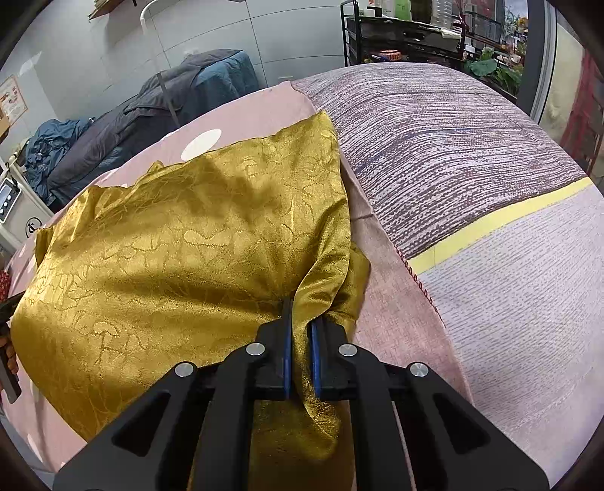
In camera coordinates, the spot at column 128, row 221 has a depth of 5.2 in.
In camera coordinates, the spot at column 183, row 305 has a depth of 4.8 in.
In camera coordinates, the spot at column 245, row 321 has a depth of 4.7 in.
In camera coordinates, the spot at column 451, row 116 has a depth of 6.2 in.
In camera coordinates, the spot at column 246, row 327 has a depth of 4.7 in.
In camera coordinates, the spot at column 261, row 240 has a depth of 4.6 in.
